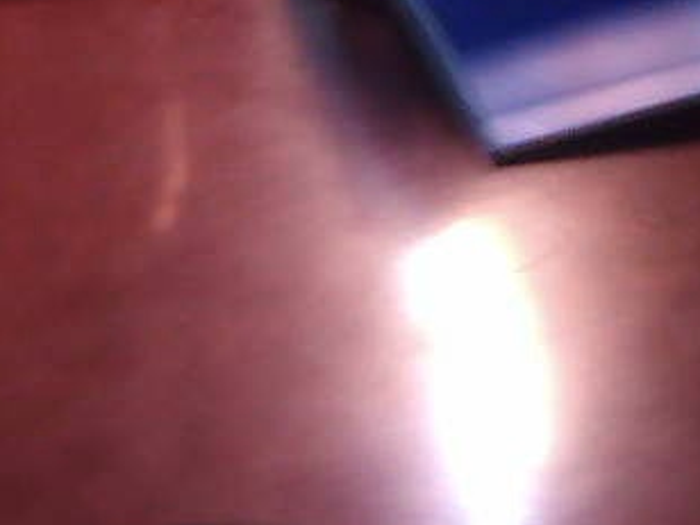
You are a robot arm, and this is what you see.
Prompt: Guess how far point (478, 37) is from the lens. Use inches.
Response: It's 9.1 inches away.

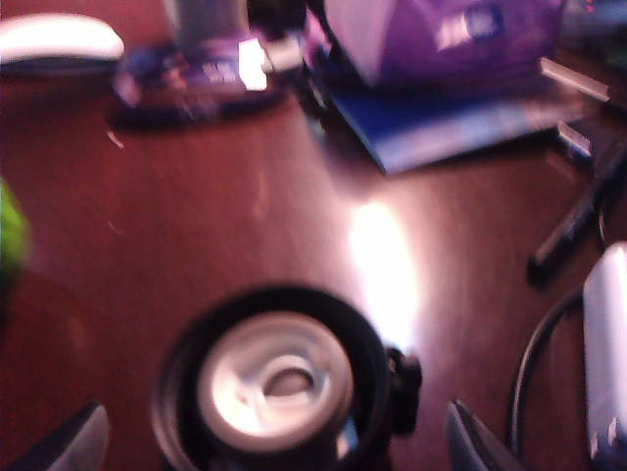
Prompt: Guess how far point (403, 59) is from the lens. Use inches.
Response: It's 10.7 inches away.

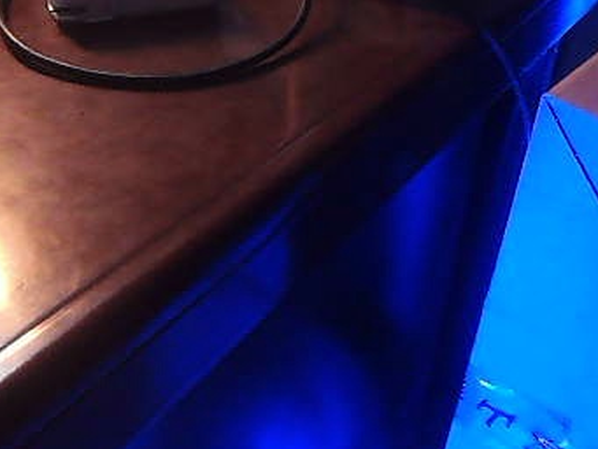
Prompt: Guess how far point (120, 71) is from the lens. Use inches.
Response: It's 14.2 inches away.

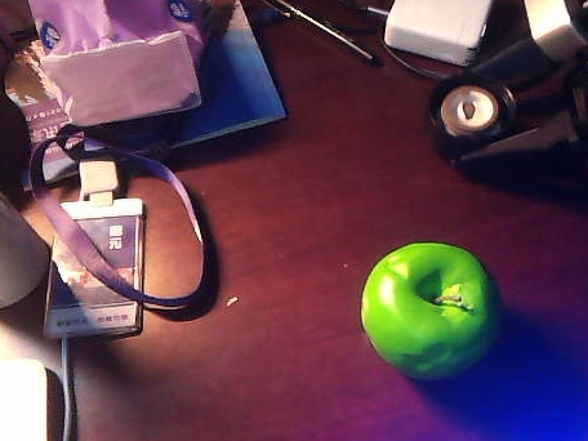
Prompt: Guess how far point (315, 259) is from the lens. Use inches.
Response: It's 16.3 inches away.

